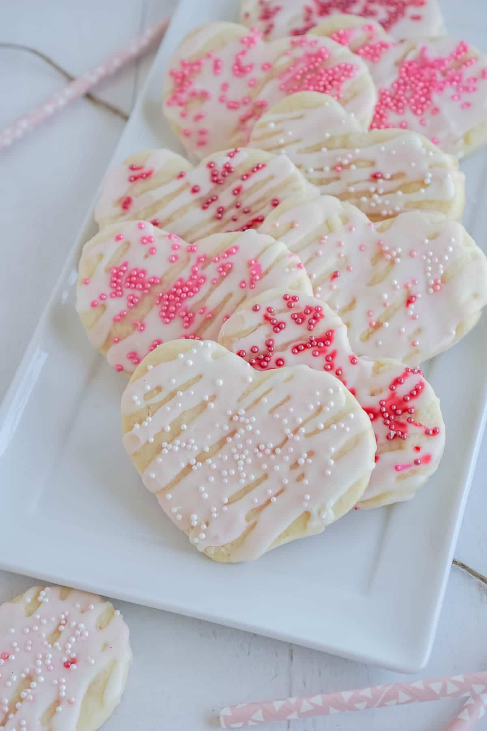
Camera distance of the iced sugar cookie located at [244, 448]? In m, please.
Approximately 0.330 m.
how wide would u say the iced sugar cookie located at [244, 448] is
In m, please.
Approximately 0.072 m.
